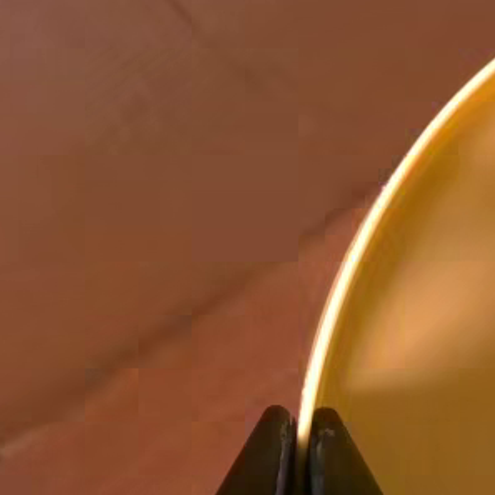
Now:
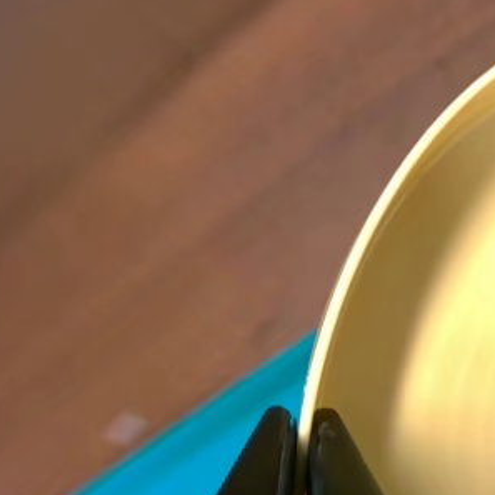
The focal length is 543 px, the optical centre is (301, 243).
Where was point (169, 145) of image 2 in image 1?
[339, 263]
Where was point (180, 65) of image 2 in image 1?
[355, 199]
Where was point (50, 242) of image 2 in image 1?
[237, 331]
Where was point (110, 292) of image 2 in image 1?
[278, 377]
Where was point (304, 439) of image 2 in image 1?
on the gripper
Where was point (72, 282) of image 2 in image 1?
[249, 365]
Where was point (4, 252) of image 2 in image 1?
[200, 335]
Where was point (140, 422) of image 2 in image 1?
hidden
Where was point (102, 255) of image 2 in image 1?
[275, 346]
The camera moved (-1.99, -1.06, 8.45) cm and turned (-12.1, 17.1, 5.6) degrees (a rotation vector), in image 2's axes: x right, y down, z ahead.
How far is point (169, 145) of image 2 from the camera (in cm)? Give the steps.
Same point in image 1: (339, 263)
Lens distortion: small
Without the rotation = (339, 263) rotated by (12.1, -17.1, -5.6) degrees = (170, 150)
Shift in y = 150 − 145 = 5 px, too small to triangulate
Depth by eye ≈ 47.3 cm
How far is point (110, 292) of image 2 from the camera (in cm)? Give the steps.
Same point in image 1: (278, 377)
Lens distortion: small
Without the rotation = (278, 377) rotated by (12.1, -17.1, -5.6) degrees = (120, 273)
Shift in y = 273 − 292 = -19 px
Pixels from centre = 273 − 243 = 30 px
Depth = (focal length × move down − pixels from centre × move ahead) ÷ shift = (543 × (-1.06) − 30 × 8.45) ÷ (-19) = (-575.58 − 253.5) ÷ (-19) = -829.08 ÷ (-19) = 43.6 cm
